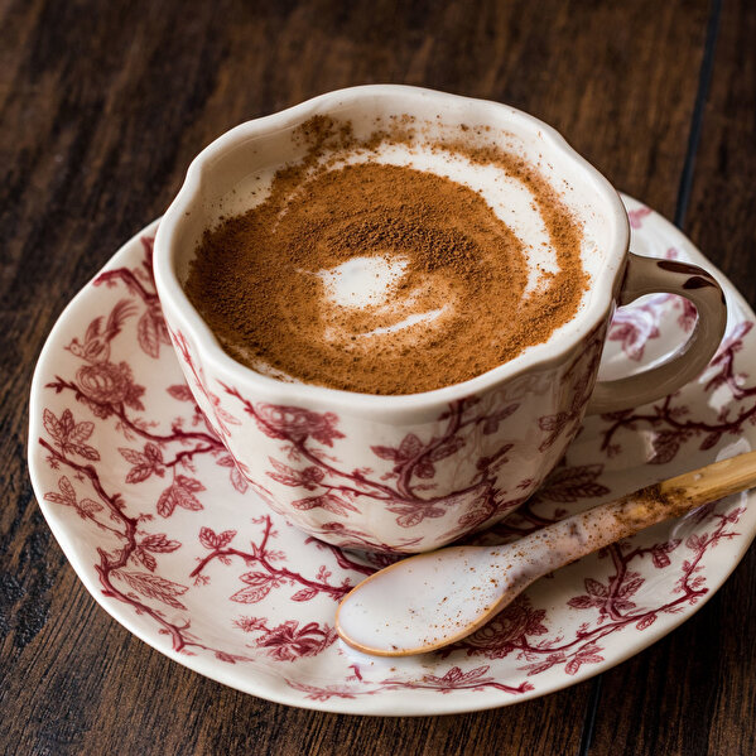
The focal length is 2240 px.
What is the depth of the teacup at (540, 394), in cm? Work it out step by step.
Edges: (217, 438), (592, 164)
Actual size ~ 8.8 cm
Apparent size = sqrt((592 - 217)**2 + (438 - 164)**2) = 464 px
Distance = focal length * actual size / apparent size = 2240 * 8.8 / 464 = 42.5 cm
